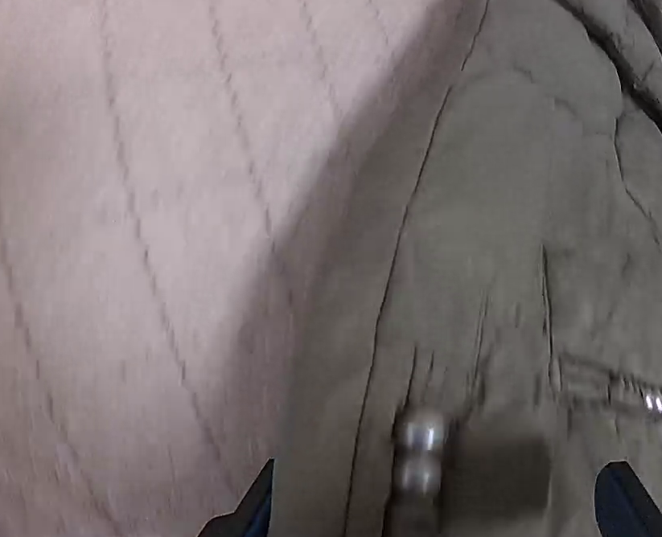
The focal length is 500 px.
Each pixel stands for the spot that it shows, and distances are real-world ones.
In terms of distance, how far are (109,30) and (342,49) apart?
8.1cm

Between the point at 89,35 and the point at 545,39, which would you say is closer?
the point at 89,35

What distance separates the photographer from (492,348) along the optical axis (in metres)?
0.126

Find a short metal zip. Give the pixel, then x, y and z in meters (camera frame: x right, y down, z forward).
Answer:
[655, 400], at (0.130, 0.052, 0.163)

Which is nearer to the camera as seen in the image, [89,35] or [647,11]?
[89,35]

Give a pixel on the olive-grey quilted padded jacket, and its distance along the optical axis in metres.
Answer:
[535,252], 0.148 metres

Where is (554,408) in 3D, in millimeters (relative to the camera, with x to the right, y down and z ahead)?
(65, 41, 131)

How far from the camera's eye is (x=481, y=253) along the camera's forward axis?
0.437 ft

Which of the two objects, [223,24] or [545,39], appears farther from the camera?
[545,39]

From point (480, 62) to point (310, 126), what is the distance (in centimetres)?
6.4

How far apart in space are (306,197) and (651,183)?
198mm

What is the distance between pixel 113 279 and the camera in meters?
0.114

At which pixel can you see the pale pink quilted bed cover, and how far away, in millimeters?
(92, 163), 116 millimeters

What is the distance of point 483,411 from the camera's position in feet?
0.389

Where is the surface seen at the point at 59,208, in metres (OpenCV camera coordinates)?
(-0.069, -0.017, 0.110)

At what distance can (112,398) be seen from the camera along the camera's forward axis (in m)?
0.108

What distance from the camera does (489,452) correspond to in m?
0.115

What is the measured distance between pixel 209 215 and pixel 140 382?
4.6 cm

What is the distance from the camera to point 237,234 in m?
0.132

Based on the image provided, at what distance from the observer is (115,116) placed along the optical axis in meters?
0.121
